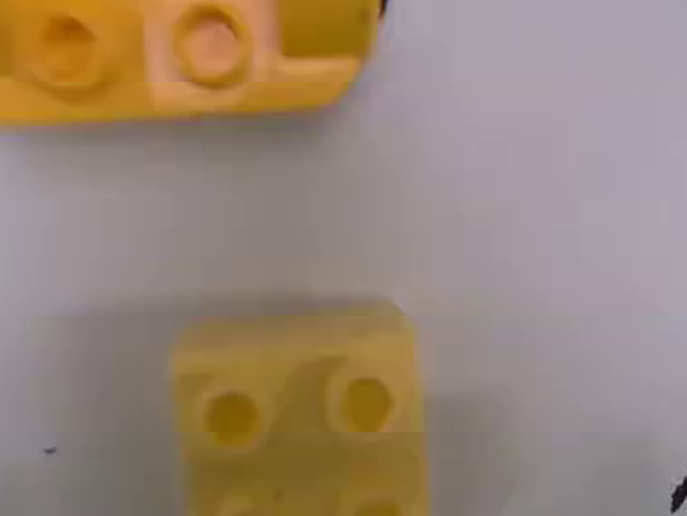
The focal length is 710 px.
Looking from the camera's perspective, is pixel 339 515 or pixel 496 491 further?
pixel 496 491

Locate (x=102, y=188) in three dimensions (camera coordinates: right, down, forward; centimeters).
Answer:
(-3.4, -1.0, 10.1)

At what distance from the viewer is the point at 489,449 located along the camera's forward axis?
11.1 centimetres

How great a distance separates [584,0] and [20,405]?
0.332ft

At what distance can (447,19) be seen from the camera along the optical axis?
0.10 m

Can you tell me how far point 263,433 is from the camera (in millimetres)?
89

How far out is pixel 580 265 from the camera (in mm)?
108

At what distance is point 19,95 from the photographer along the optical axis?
0.08m

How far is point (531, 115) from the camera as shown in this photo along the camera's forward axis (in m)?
0.10

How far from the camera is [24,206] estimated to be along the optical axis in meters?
0.10

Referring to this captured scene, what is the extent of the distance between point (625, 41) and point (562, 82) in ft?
0.04

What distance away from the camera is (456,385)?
0.11m

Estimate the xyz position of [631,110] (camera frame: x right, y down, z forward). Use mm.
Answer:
(42, -22, 105)

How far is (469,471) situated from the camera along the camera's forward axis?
0.11 m

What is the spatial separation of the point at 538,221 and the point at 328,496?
0.05 meters

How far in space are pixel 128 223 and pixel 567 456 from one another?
0.08m

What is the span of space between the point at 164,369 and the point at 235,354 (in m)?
0.02

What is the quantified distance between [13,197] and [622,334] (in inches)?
3.65

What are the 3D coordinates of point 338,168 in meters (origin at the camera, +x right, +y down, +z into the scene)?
(-0.001, -0.013, 0.103)
